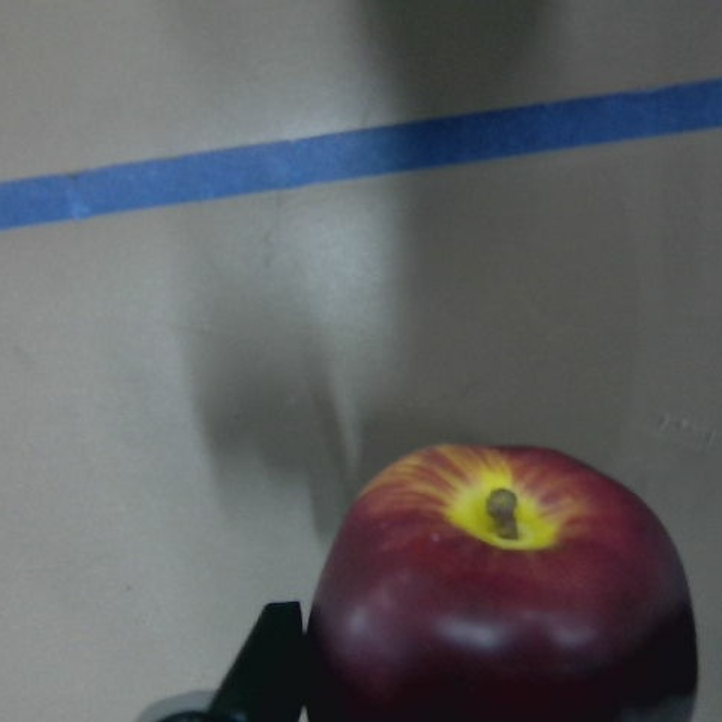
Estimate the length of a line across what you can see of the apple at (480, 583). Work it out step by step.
Physical span ≈ 8.2 cm
Endpoints: (318, 583), (686, 583)
Apparent span = 686 − 318 = 368 px
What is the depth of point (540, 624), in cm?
12.6
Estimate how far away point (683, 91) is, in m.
0.151
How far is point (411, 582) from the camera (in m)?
0.131
